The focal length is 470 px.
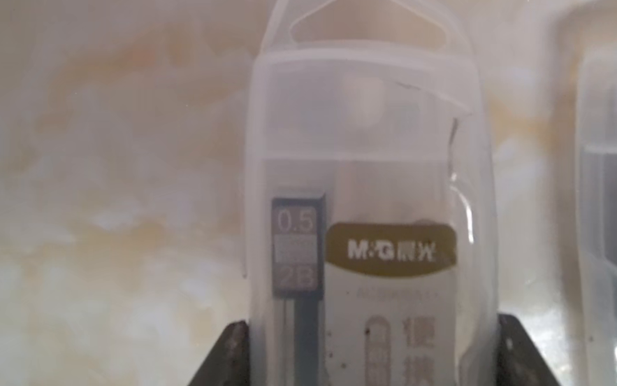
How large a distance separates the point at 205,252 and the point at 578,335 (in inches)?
4.15

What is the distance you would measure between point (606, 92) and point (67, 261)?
16.3 centimetres

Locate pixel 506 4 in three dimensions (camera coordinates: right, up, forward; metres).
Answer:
(0.051, 0.045, 0.110)

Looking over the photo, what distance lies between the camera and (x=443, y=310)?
0.077 m

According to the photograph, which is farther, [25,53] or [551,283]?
[25,53]

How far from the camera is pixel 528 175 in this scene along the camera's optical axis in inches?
4.61

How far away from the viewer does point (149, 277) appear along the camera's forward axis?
0.158 m

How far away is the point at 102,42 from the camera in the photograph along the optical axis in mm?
144

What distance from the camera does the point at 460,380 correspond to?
3.20 inches

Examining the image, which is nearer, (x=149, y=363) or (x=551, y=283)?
(x=551, y=283)

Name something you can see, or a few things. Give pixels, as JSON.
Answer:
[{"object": "clear plastic compass-set case", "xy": [367, 136]}]

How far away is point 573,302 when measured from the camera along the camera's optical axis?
0.123 metres

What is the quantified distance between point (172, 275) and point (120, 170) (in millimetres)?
34

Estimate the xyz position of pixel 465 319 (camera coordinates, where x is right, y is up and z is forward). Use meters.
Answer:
(0.027, -0.020, 0.084)

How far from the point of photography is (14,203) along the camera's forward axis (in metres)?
0.166

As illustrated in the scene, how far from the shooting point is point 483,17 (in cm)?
11.2

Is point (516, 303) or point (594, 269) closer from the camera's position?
point (594, 269)

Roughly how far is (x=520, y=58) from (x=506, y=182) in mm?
31
